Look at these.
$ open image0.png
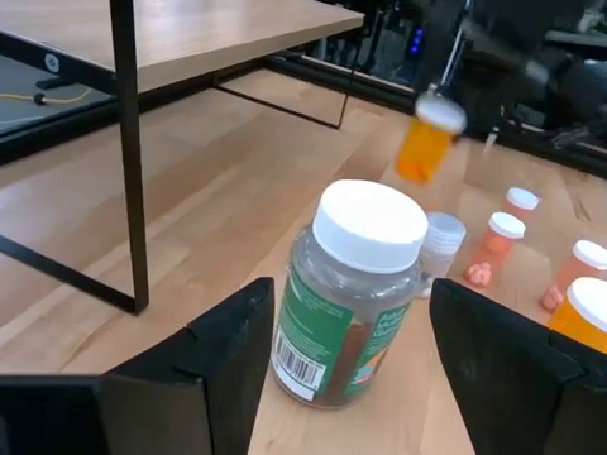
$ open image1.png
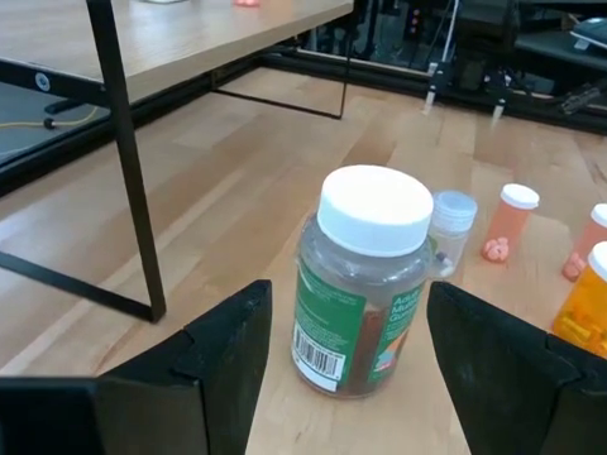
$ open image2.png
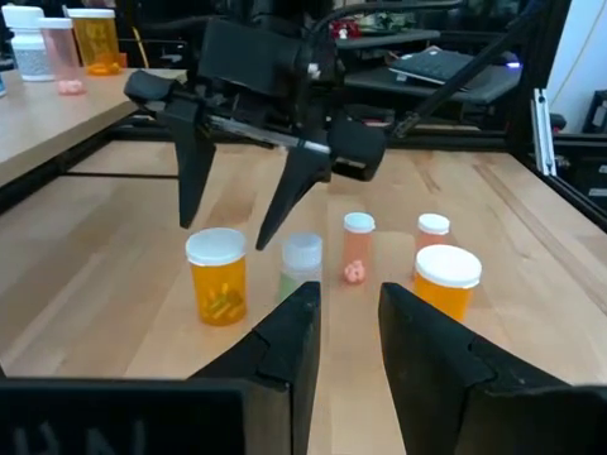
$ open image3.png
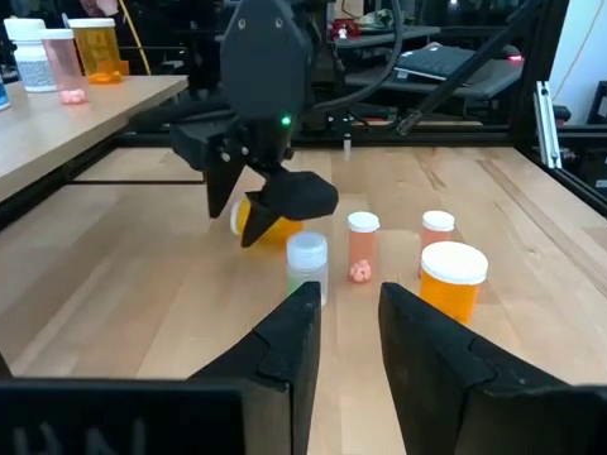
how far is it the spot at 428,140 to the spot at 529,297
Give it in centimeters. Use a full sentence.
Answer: A string stretched from the spot at 428,140 to the spot at 529,297 would measure 40.1 centimetres.
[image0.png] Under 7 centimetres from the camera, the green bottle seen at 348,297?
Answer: no
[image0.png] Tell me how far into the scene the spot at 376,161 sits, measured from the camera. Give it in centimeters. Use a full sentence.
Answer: Measured from the camera, the spot at 376,161 is 48.8 centimetres away.
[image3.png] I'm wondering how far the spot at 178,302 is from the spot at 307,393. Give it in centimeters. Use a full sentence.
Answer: Taking depth into account, the spot at 307,393 and the spot at 178,302 are 29.1 centimetres apart.
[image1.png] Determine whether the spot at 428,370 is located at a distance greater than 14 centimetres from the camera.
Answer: yes
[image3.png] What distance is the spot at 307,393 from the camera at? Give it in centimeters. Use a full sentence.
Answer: The z-distance from the camera to the spot at 307,393 is 7.6 centimetres.
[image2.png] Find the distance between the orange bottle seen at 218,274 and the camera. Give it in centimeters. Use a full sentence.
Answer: The orange bottle seen at 218,274 has a depth from the camera of 29.2 centimetres.
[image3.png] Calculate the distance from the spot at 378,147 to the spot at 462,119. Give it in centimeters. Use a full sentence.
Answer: The Euclidean distance from the spot at 378,147 to the spot at 462,119 measures 19.6 centimetres.
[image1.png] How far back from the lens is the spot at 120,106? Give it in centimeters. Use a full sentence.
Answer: The spot at 120,106 has a depth from the camera of 17.6 centimetres.
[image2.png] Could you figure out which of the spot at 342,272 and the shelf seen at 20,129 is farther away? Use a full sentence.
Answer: Looking at the spot at 342,272 and the shelf seen at 20,129, the one further back is the spot at 342,272.
